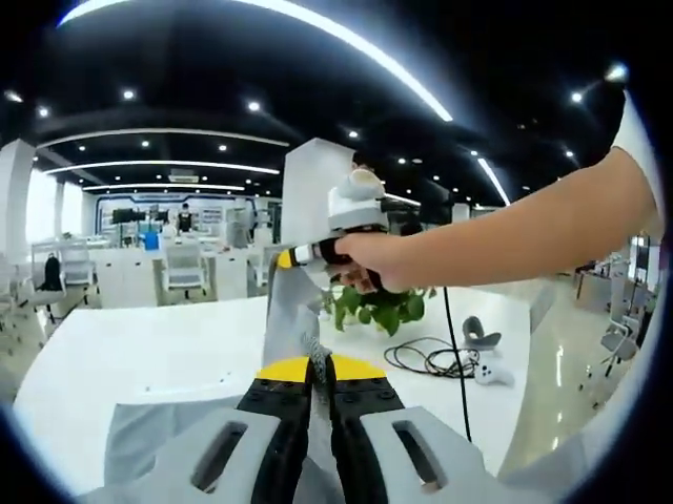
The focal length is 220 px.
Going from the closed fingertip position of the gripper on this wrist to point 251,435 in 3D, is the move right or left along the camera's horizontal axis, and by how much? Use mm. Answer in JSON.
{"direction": "left", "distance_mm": 20}

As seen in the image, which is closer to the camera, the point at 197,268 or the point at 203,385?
the point at 203,385

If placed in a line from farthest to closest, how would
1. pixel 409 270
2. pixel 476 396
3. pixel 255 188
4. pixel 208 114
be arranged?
pixel 255 188, pixel 208 114, pixel 476 396, pixel 409 270

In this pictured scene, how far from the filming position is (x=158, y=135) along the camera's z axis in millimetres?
2752

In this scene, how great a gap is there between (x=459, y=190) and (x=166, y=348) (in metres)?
6.401

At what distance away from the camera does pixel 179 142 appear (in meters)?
3.206

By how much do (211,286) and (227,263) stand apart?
0.403m

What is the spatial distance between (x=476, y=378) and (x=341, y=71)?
9.527 ft

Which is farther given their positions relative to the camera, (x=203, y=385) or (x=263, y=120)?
(x=263, y=120)

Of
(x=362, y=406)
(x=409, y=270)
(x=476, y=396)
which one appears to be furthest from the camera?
(x=476, y=396)

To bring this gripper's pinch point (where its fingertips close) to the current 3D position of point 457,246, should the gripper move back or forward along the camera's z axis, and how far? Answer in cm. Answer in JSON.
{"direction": "forward", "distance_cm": 4.0}

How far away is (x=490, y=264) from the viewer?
144 millimetres

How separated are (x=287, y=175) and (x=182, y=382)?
404.2cm

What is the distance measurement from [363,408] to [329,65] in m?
2.821

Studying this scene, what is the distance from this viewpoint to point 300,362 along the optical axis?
99 mm

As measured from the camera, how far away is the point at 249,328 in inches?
30.36

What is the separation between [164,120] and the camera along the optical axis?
7.491 feet

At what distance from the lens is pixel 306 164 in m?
3.478

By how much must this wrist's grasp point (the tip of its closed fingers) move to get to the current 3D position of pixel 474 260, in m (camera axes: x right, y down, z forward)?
(0.121, -0.047, 0.029)

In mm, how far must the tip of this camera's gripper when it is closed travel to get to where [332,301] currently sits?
676

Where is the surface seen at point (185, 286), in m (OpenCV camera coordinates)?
(-1.659, 0.345, 2.194)

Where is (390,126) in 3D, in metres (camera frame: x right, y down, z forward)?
(0.981, -2.060, 3.013)

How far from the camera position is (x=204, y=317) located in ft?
2.605

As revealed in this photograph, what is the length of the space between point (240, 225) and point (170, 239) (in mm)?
1163

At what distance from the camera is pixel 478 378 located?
441 millimetres

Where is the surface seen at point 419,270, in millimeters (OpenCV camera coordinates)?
(85, 13, 197)
